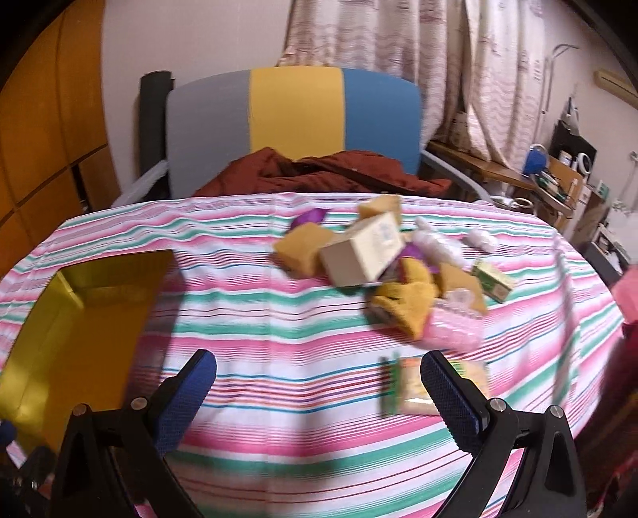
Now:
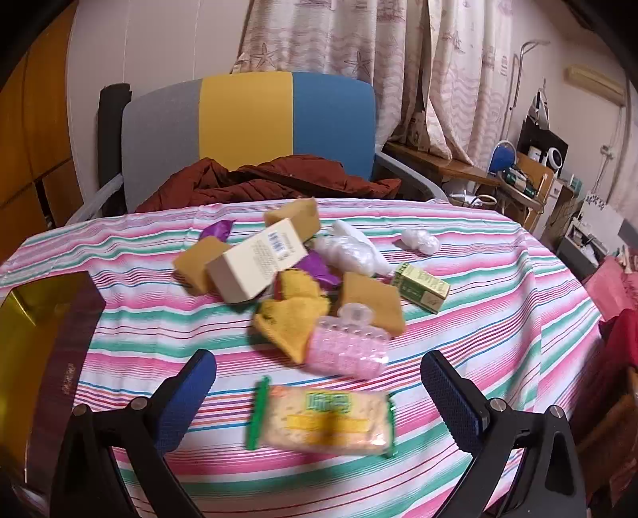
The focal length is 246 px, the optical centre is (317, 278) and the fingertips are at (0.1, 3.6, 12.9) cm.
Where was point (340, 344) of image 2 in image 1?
[452, 322]
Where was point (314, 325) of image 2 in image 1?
[432, 306]
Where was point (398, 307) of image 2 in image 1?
[481, 294]
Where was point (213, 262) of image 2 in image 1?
[331, 246]
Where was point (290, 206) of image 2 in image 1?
[378, 200]
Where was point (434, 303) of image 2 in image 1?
[501, 294]
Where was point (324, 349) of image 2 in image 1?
[441, 326]
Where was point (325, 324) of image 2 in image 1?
[440, 305]
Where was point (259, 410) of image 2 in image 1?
[395, 380]
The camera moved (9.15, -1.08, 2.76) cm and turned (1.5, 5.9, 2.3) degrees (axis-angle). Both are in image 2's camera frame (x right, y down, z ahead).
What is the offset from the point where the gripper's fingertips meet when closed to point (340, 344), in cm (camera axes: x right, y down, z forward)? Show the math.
Same point in image 1: (452, 322)
Lens distortion: too large to triangulate
Depth by eye ≈ 19.2 cm
Right of the camera = (x - centre x) · depth / focal length = (340 - 317) · 19.2 / 246 = 1.8 cm
Down from the camera = (y - centre y) · depth / focal length = (344 - 278) · 19.2 / 246 = 5.2 cm
Offset = (right, down, depth) - fingertips = (1.8, 5.2, 19.2) - (0.1, 3.6, 12.9) = (1.7, 1.6, 6.3) cm
Between the fingers? no
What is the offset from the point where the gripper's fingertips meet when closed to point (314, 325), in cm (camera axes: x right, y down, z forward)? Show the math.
Same point in image 1: (432, 306)
Lens distortion: too large to triangulate
Depth by eye ≈ 20.1 cm
Right of the camera = (x - centre x) · depth / focal length = (314 - 317) · 20.1 / 246 = -0.2 cm
Down from the camera = (y - centre y) · depth / focal length = (325 - 278) · 20.1 / 246 = 3.8 cm
Offset = (right, down, depth) - fingertips = (-0.2, 3.8, 20.1) - (0.1, 3.6, 12.9) = (-0.3, 0.2, 7.2) cm
Between the fingers? no
